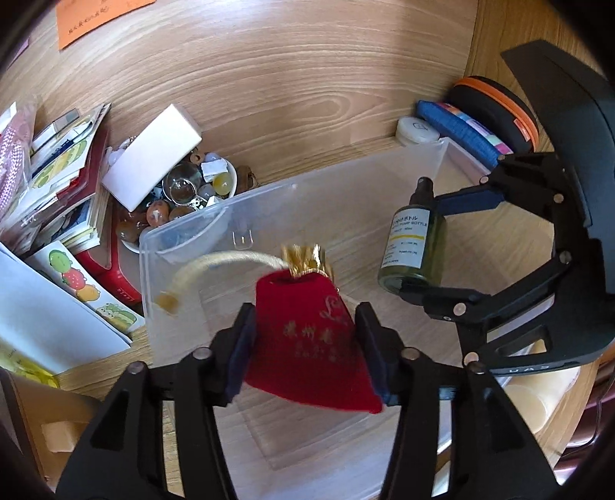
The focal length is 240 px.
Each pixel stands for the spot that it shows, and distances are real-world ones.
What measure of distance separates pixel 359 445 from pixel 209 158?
0.243 meters

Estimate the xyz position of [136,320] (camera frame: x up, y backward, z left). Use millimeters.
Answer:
(-58, -147, 137)

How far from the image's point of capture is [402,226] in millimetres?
139

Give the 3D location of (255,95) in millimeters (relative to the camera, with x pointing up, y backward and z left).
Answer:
(145, -186, 50)

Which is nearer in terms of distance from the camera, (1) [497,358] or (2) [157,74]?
(1) [497,358]

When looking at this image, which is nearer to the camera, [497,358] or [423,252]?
[497,358]

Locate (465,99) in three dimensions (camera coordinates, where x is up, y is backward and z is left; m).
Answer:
(0.221, -0.239, -0.234)

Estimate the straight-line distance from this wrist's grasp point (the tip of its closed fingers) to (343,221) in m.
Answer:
0.090

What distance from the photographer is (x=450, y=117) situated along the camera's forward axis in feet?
0.801

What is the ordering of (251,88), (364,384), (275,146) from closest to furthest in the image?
(364,384), (251,88), (275,146)

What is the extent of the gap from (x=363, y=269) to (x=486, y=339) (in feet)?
0.382

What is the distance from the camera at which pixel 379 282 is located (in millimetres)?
142

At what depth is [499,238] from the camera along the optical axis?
0.206 m

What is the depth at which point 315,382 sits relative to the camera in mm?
88

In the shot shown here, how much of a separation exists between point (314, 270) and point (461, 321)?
0.079 meters

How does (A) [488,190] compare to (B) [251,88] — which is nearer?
(A) [488,190]

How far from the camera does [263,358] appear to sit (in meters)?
0.095

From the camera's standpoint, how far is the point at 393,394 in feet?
0.203

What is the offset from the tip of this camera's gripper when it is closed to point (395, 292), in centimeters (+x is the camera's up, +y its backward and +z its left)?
(0.6, -1.7, -5.8)

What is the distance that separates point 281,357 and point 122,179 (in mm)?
144

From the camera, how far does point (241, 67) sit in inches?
6.19

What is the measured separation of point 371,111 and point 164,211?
268 mm

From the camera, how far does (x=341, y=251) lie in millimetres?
195

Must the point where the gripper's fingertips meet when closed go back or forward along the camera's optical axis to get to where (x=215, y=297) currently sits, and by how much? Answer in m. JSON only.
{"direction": "forward", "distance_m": 0.041}

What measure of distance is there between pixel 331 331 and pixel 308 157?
0.227 metres

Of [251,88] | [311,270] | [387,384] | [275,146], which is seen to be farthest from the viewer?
[275,146]

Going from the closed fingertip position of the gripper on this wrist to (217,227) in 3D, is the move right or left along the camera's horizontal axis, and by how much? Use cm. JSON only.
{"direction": "left", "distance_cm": 5.7}
